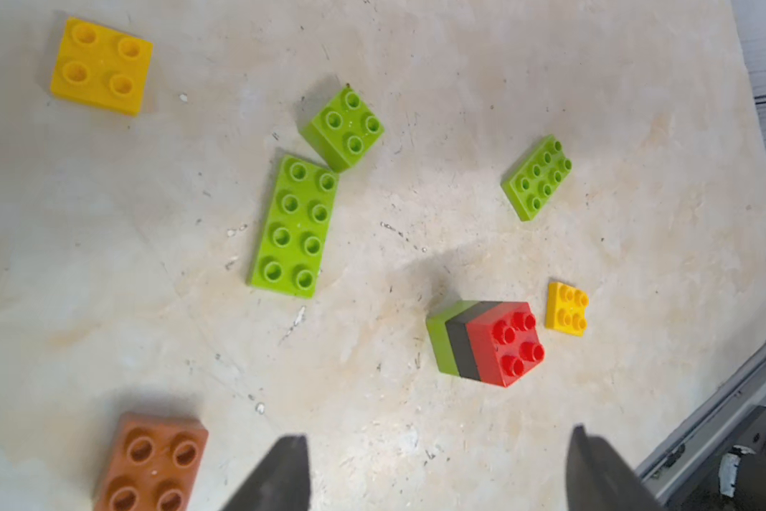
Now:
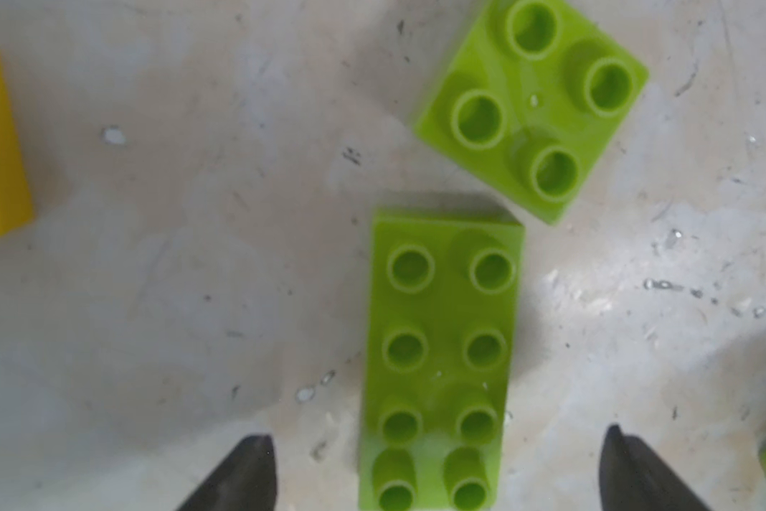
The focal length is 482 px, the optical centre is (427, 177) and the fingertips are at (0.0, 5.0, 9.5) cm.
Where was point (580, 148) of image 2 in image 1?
[363, 139]
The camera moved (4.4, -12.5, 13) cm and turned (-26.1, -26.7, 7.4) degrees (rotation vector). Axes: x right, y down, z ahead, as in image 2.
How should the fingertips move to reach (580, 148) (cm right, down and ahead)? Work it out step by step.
Same point in image 1: (363, 139)
Lens distortion: small
With the camera's turn undone = (363, 139) rotated by (26.1, 26.7, -7.4) degrees = (584, -126)
Shift in y = -126 - 148 = -274 px
Pixels from centre = -126 - 177 = -303 px
Depth = (focal length × move down - pixels from centre × move ahead) / shift = (482 × (-12.5) - (-303) × 13) / (-274) = (-6025 - (-3939)) / (-274) = -2086 / (-274) = 7.6 cm
Right of the camera = (x - centre x) × depth / focal length = (580 - 427) × 7.6 / 482 = 2.4 cm
Down from the camera = (y - centre y) × depth / focal length = (148 - 177) × 7.6 / 482 = -0.5 cm
From the fingertips = (right, down, depth) - fingertips = (2.4, -0.5, 7.6) - (0.0, 5.0, 9.5) = (2.4, -5.5, -1.9) cm
Is that point where the fingertips would close? no
